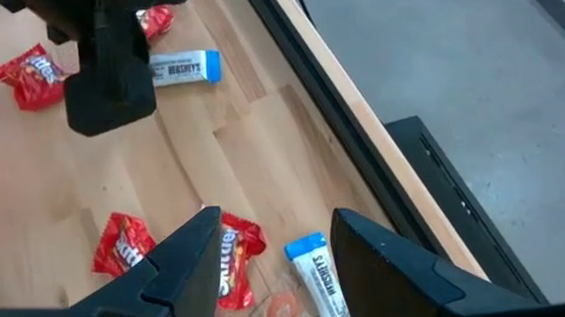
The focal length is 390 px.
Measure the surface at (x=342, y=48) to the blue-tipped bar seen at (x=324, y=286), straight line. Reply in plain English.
It comes to 1.178 m.
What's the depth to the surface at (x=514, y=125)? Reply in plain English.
1.275 m.
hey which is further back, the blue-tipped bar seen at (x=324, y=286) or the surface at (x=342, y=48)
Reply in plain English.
Looks like the surface at (x=342, y=48).
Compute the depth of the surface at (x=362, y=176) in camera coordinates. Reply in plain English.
Estimated at 0.347 m.
